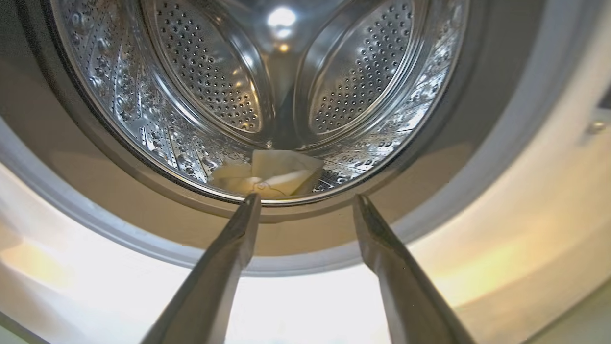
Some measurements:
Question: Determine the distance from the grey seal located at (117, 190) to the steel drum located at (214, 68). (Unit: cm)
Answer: The distance is about 32.9 cm.

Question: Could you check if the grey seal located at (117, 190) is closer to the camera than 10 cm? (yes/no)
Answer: No

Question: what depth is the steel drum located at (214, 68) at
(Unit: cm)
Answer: About 44.5 cm from the camera.

